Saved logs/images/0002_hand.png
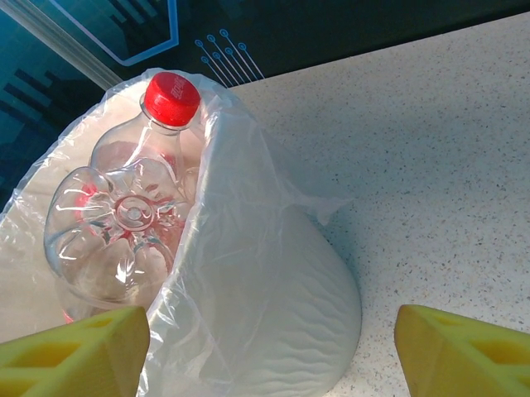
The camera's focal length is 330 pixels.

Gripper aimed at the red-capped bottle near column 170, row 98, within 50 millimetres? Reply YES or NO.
NO
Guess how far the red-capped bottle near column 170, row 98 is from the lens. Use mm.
184
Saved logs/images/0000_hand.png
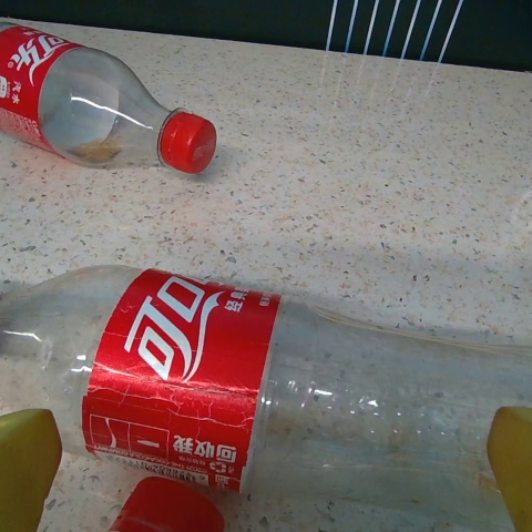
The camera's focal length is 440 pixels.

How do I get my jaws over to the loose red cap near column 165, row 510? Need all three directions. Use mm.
29 left, then 40 down, then 9 forward
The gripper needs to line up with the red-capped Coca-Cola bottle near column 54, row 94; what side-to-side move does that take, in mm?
112 left
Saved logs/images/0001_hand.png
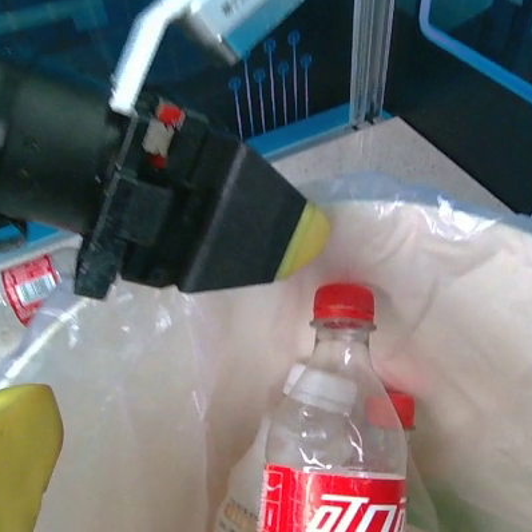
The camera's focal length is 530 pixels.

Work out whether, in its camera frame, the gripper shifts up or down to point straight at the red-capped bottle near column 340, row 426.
down
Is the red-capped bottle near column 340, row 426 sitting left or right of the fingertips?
right
